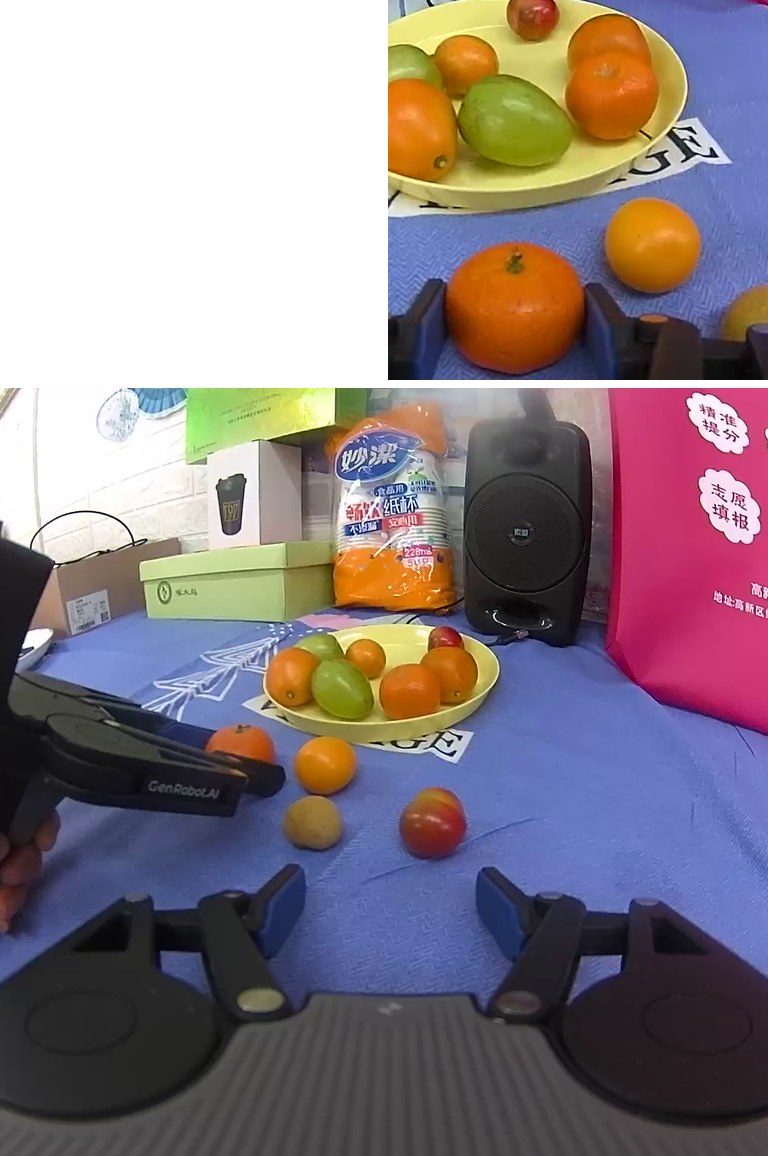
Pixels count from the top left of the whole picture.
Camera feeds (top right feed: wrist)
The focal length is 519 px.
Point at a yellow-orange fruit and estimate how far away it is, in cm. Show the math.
Pixel: (652, 244)
Edge pixels: (604, 245), (701, 245)
Size in the image = 701 - 604 = 97 px
Actual size ≈ 3.2 cm
Distance = focal length * actual size / size in the image = 519 * 3.2 / 97 = 17.1 cm
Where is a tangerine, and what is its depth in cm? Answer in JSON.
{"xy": [514, 307], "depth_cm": 13.2}
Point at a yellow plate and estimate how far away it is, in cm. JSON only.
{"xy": [669, 74], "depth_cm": 25.2}
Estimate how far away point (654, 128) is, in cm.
22.7
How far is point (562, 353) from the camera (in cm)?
13.9
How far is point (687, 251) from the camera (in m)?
0.160
